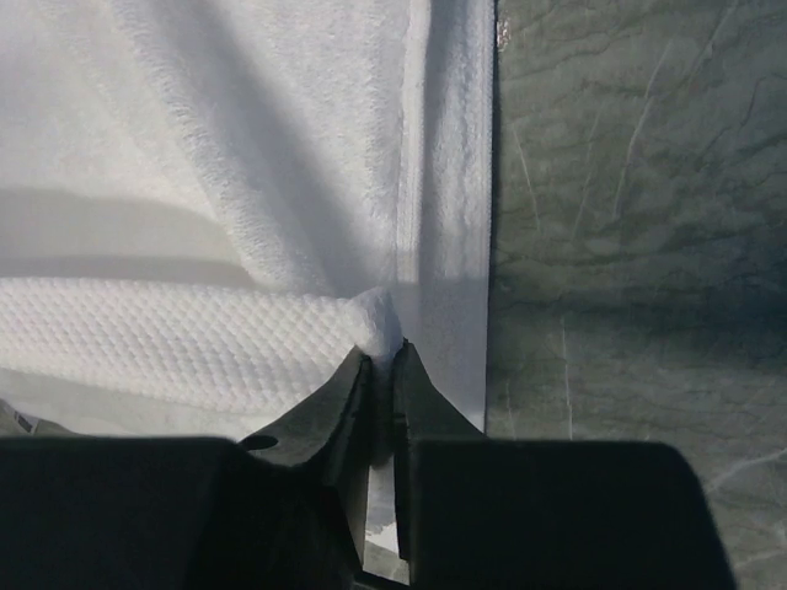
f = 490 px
hand lined up w/ the white towel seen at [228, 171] to within 1.3 inches?
A. No B. Yes
A. No
if the hand moves 5.2 inches straight ahead, does it still fall short of the white towel
A. No B. Yes
A. No
